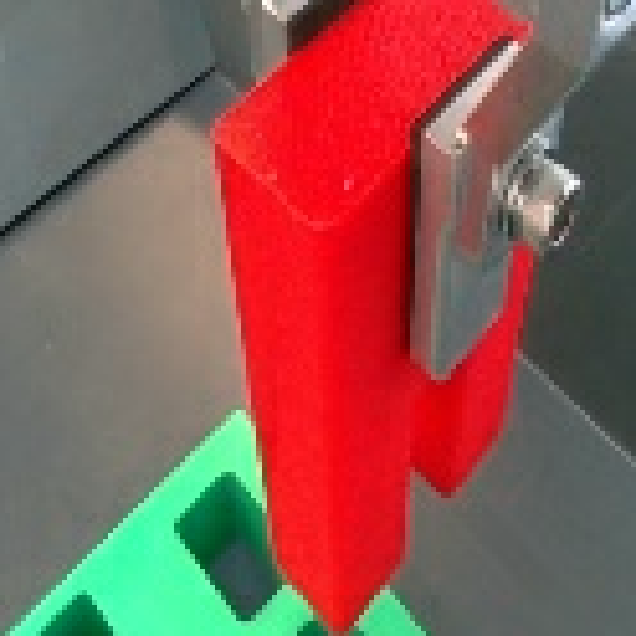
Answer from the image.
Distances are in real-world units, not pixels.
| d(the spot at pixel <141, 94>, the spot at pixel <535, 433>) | 12.5 inches. |
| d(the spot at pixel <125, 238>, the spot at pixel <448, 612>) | 10.6 inches. |
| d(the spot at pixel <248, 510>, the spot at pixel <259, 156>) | 11.0 inches. |
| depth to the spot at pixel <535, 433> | 17.5 inches. |
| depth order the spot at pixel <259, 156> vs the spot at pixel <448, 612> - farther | The spot at pixel <448, 612>. |
